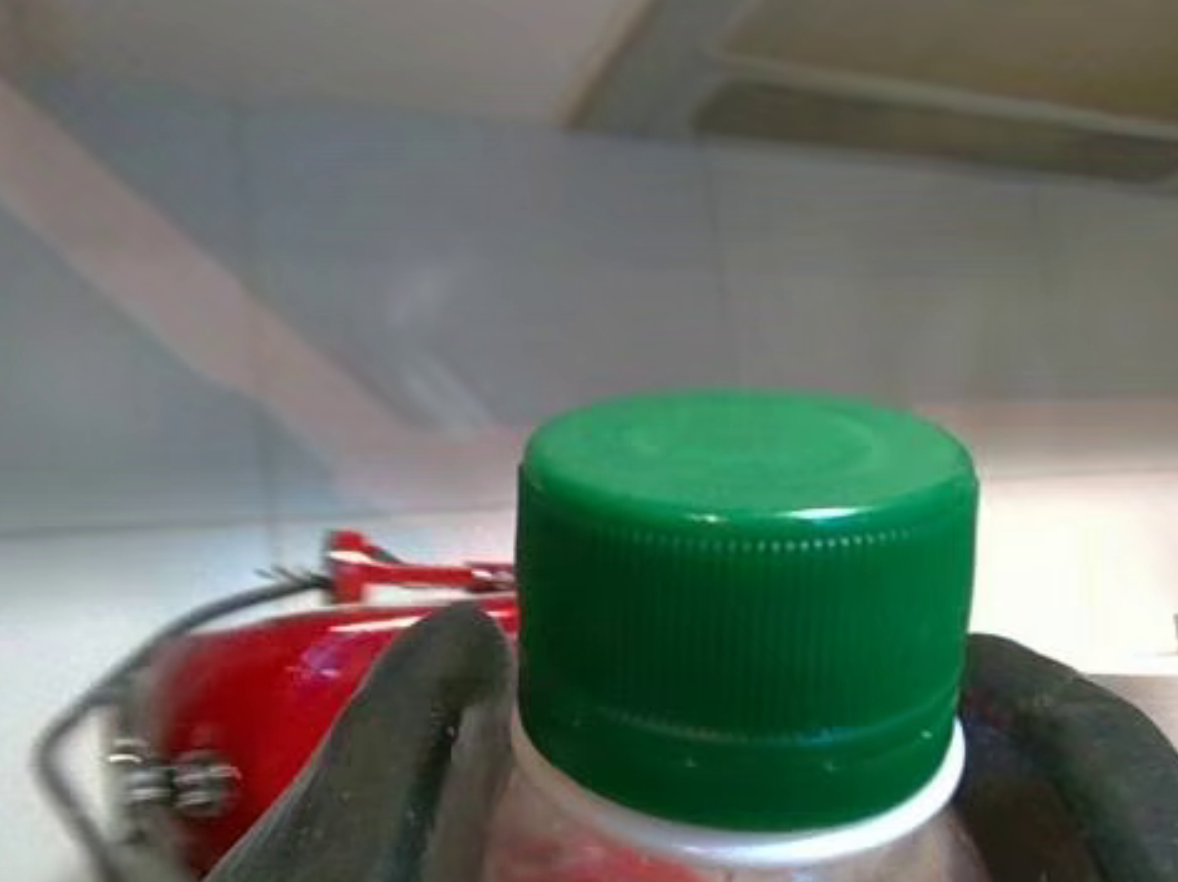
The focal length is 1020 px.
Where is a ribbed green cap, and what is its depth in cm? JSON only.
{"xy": [745, 605], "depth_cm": 5.9}
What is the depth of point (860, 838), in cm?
6.6
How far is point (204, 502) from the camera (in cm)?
50.8
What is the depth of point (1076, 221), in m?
0.846
